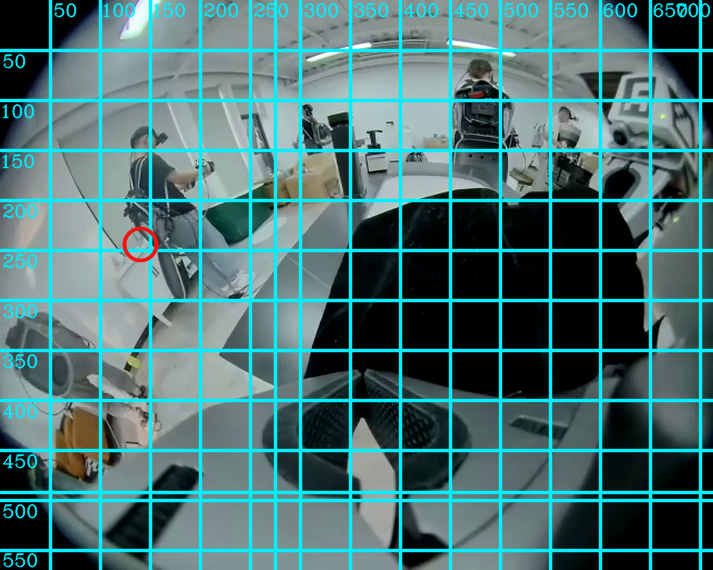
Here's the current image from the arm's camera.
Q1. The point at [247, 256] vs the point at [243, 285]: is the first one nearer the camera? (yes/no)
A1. no

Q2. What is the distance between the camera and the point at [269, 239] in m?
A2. roughly 1.91 m

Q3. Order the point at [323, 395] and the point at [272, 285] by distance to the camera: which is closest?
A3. the point at [323, 395]

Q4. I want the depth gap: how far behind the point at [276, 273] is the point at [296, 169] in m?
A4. roughly 2.15 m

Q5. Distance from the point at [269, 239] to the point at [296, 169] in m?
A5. roughly 1.45 m

